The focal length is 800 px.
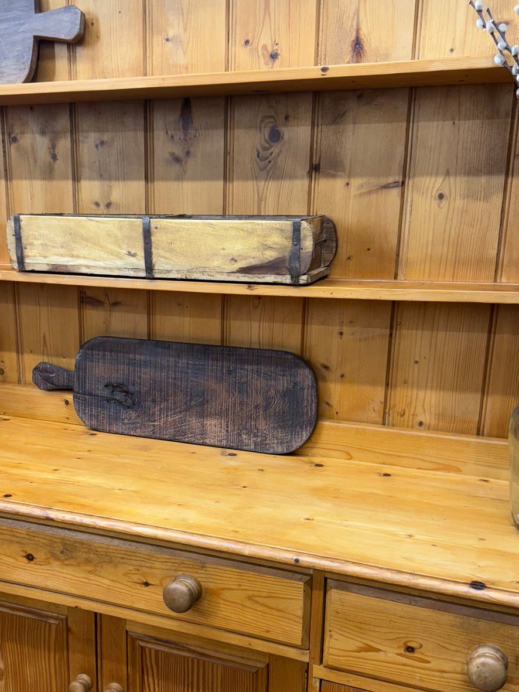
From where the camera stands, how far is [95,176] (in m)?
1.70

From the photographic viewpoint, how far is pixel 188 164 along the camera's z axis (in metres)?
1.64

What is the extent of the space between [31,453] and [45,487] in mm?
199

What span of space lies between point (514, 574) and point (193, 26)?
3.76ft

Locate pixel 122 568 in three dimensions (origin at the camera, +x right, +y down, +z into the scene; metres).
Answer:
(-0.23, 0.37, 1.28)

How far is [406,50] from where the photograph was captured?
1467 millimetres

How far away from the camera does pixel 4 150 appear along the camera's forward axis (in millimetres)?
1762

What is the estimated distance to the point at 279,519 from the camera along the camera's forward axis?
4.22 feet

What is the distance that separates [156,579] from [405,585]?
41 cm

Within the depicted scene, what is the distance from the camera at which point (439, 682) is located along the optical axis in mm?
1114

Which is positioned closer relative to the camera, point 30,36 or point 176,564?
point 176,564

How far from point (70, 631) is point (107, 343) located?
0.62 metres

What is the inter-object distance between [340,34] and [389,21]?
0.29 ft

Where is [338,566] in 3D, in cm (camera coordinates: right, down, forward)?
(11, 32, 114)

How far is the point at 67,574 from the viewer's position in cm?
132

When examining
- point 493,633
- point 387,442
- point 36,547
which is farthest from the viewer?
point 387,442

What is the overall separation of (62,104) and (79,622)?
3.47ft

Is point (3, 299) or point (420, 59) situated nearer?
point (420, 59)

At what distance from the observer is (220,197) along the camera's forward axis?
5.33 ft

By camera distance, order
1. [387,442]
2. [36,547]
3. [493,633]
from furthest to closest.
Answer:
[387,442] → [36,547] → [493,633]

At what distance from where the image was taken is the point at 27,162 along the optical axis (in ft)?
5.73

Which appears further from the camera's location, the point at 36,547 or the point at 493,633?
the point at 36,547

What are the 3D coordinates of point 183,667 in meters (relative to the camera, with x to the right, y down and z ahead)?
(-0.13, 0.56, 1.34)
